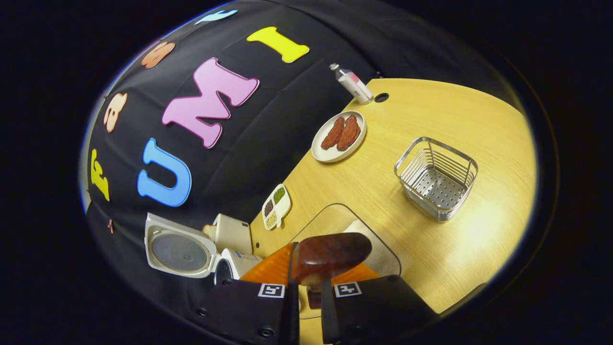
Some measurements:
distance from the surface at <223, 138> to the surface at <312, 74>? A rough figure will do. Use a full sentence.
The distance separating the surface at <223, 138> and the surface at <312, 74> is roughly 495 mm.

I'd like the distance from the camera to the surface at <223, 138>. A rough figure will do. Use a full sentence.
The estimated depth of the surface at <223, 138> from the camera is 542 mm.

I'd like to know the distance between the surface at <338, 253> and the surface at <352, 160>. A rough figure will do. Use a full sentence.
From the surface at <338, 253> to the surface at <352, 160> it is 337 mm.

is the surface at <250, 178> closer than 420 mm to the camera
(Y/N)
N.

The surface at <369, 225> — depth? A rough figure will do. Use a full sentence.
The surface at <369, 225> lies at roughly 261 mm from the camera.

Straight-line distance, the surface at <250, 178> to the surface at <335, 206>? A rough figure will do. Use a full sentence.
The distance separating the surface at <250, 178> and the surface at <335, 206> is roughly 452 mm.

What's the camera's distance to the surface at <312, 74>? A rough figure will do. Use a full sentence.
The estimated depth of the surface at <312, 74> from the camera is 541 mm.

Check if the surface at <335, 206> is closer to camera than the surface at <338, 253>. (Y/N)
N.

